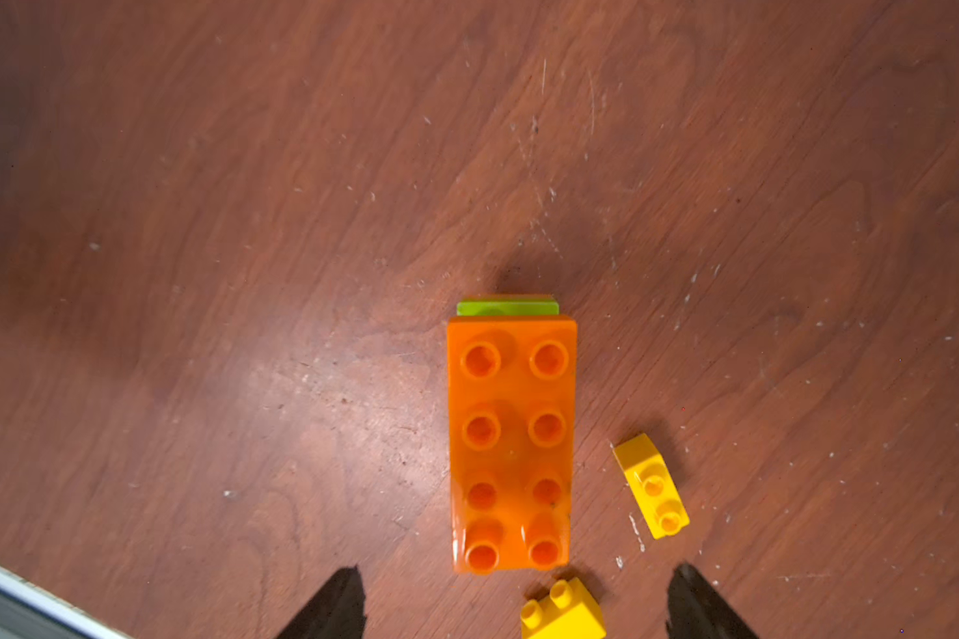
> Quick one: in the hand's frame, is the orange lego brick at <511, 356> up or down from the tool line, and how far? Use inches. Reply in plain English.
The TCP, moving up or down in the gripper's own frame to center on the orange lego brick at <511, 356>, needs to go 1.4 in up.
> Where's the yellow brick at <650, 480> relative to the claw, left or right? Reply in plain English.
To reach the yellow brick at <650, 480>, the hand has to go right.
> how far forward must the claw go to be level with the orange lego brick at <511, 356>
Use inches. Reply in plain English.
Depth-wise, along the approach, the orange lego brick at <511, 356> lies in front of the fingers by 1.4 in.
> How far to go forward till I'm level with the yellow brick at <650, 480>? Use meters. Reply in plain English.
The gripper's remaining advance to be level with the yellow brick at <650, 480> is 0.068 m.
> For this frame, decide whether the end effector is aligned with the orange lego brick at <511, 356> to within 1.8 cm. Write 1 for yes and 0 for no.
0
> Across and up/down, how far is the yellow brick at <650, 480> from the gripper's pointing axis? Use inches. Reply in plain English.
To center the yellow brick at <650, 480> on the tool axis, the gripper moves 2.0 in right and 1.3 in down.
